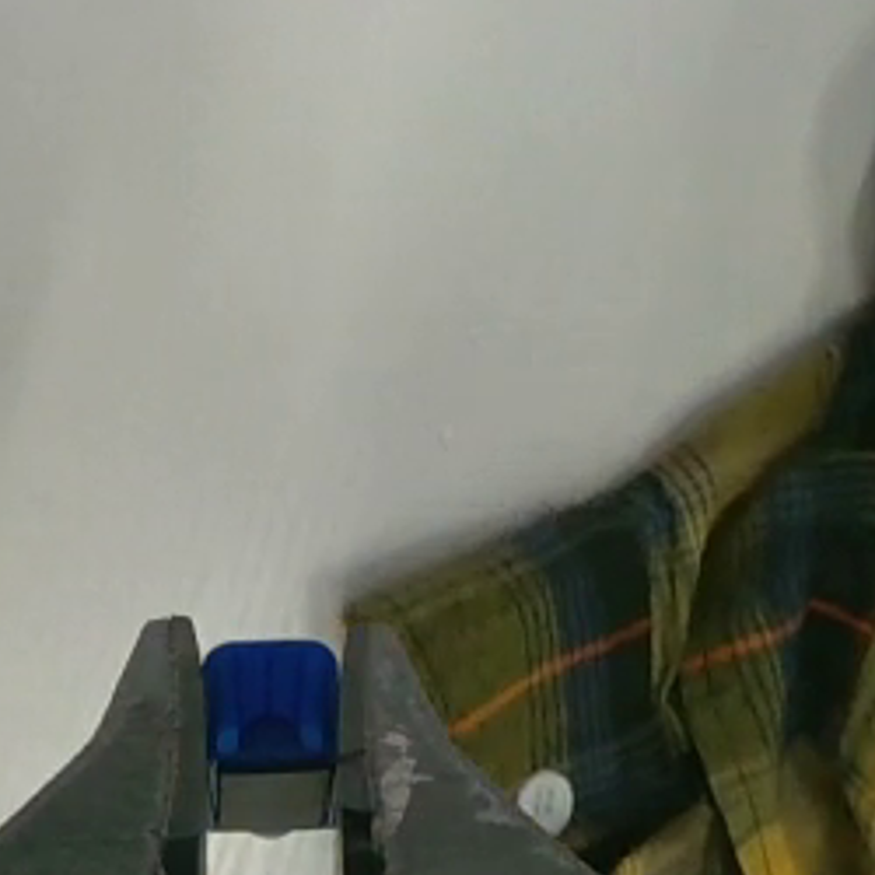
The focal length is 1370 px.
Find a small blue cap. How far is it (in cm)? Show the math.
Pixel: (267, 691)
Edges: (271, 642), (271, 768)
Size in the image = 768 - 642 = 126 px
Physical size ~ 1.2 cm
Distance = focal length * physical size / size in the image = 1370 * 1.2 / 126 = 13.0 cm
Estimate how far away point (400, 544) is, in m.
0.247
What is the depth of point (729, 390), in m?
0.283
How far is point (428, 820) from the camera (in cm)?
9.1
